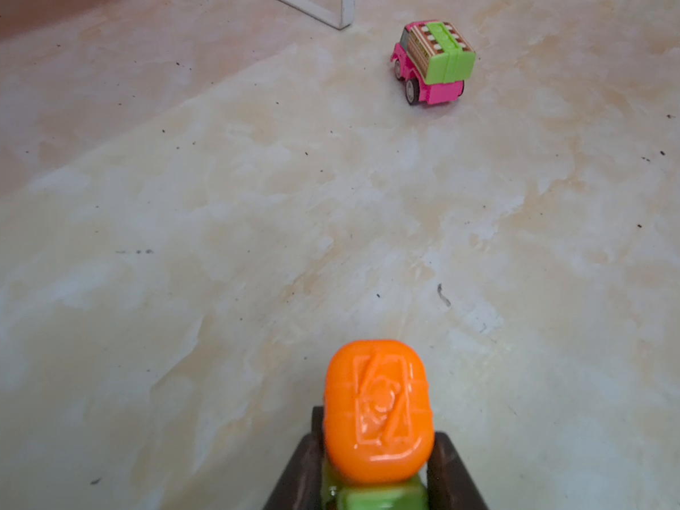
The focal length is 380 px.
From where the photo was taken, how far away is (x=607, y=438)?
0.114m

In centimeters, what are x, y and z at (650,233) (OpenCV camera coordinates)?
(13.6, -0.9, 15.4)

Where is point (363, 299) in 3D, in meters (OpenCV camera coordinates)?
(0.009, 0.015, 0.143)

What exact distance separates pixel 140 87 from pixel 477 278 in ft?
0.667

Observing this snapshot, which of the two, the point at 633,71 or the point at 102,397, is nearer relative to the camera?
the point at 102,397

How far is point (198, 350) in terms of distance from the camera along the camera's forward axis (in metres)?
0.136

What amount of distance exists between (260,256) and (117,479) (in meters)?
0.076

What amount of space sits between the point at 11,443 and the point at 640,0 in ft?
1.444

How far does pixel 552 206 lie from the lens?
164 mm

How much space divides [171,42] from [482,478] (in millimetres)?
272

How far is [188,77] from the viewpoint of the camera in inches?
8.79

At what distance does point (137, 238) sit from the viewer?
162 mm

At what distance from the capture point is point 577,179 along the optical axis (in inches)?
6.79

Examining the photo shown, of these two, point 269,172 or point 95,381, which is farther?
point 269,172

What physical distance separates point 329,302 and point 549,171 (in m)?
0.124

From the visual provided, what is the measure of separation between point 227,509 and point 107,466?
3.7 centimetres

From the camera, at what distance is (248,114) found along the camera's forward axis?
0.203m

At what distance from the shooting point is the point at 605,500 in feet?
0.347

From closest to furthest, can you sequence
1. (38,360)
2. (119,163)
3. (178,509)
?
(178,509), (38,360), (119,163)

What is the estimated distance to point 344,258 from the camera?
153 mm

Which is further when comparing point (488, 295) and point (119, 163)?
point (119, 163)

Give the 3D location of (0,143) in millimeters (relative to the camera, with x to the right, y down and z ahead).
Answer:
(-161, -51, 195)

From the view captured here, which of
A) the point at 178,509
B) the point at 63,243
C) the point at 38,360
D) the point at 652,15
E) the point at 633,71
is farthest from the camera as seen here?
the point at 652,15
